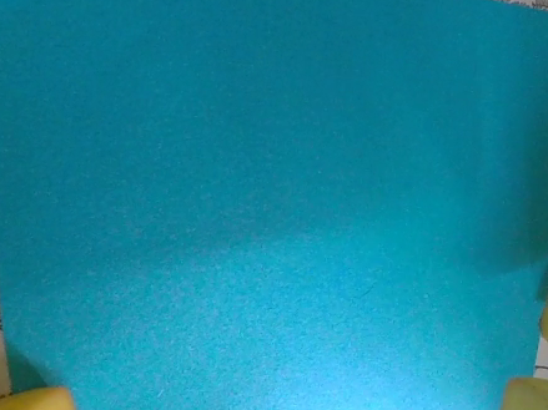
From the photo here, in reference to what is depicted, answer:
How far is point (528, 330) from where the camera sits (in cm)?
19.5

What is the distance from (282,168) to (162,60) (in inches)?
1.37

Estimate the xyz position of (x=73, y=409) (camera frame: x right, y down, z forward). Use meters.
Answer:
(-0.039, 0.040, 0.092)

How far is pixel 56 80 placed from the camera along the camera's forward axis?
8.1cm

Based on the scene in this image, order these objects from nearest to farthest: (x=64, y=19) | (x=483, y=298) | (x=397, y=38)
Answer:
(x=64, y=19)
(x=397, y=38)
(x=483, y=298)

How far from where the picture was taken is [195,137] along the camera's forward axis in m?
0.096

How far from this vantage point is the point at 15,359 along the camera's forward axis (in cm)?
8.6

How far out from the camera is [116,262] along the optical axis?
0.092 metres

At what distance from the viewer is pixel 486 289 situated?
0.169m

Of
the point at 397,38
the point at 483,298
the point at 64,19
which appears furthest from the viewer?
the point at 483,298

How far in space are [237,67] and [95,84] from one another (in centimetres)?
2.8

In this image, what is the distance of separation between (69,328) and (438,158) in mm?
105

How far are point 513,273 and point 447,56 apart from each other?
90 millimetres

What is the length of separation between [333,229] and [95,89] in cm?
6.5

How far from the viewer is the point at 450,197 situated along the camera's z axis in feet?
0.480

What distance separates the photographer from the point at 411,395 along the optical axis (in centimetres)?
15.9

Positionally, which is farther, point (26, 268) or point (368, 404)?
point (368, 404)

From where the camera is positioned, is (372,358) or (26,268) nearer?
(26,268)

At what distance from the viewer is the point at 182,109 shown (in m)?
0.093

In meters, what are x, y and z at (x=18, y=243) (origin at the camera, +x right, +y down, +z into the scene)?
(-0.043, 0.007, 0.082)

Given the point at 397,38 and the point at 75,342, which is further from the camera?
the point at 397,38

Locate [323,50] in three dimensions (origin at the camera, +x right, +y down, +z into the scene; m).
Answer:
(0.011, -0.034, 0.109)

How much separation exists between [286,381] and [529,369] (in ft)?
0.442
